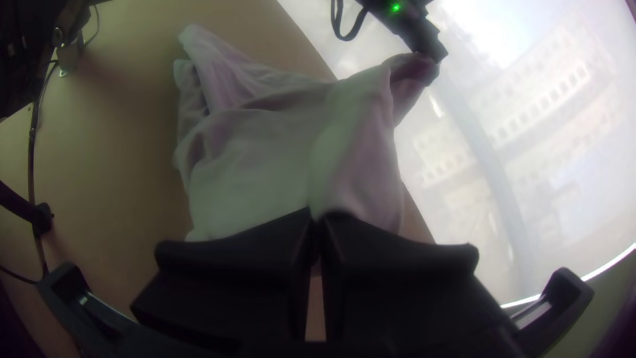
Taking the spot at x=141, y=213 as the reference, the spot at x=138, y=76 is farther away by 0.08 m.
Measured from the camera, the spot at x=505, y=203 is 0.51 m away.
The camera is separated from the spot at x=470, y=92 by 0.53 m.
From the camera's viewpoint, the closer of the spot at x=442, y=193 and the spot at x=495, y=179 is the spot at x=495, y=179.
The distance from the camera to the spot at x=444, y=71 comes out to 0.57 m.
